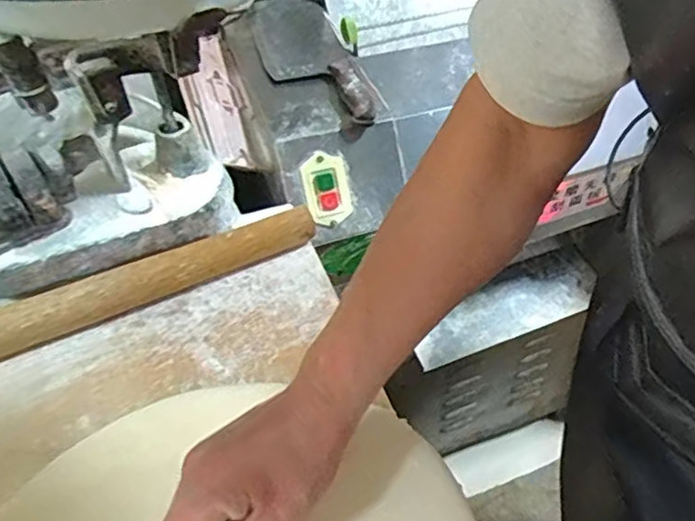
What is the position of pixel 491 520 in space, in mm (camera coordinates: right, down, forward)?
(288, 509, 1194)

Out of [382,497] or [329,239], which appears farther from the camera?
[329,239]

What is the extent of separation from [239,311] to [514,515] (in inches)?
34.94

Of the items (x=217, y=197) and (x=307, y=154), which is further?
(x=307, y=154)

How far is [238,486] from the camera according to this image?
0.344 m

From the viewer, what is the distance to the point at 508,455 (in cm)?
126.5

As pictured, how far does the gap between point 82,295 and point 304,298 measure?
0.571 feet

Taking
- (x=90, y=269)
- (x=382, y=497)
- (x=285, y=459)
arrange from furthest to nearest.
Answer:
(x=90, y=269) → (x=382, y=497) → (x=285, y=459)

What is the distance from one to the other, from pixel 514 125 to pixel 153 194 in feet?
1.146

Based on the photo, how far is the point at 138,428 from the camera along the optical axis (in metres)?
0.483

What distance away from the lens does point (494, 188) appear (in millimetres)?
387

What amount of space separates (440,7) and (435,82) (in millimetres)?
243

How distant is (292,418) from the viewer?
37.0cm

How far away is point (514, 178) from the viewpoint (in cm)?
38.6

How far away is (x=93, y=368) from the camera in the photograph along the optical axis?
531 mm

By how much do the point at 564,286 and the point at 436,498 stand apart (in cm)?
66.3

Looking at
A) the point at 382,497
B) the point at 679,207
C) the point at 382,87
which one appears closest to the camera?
the point at 679,207

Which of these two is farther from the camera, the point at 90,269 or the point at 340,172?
the point at 340,172

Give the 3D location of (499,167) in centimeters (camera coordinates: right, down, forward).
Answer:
(10.0, -6.1, 38.7)

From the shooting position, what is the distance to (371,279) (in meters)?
0.400

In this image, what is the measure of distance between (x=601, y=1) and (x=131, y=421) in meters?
0.423

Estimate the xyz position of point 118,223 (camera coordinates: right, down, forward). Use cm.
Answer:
(-19.3, -3.4, 57.4)

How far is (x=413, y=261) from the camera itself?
392 mm
